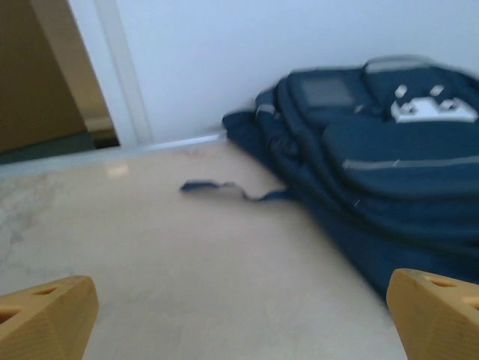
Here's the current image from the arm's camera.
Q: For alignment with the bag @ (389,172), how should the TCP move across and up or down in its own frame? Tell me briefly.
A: Move 16.3cm right and 6.0cm down.
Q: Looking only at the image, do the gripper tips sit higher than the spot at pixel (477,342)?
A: Yes.
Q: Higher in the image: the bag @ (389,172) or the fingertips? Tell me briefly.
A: In the image, the bag @ (389,172) appears higher than the fingertips.
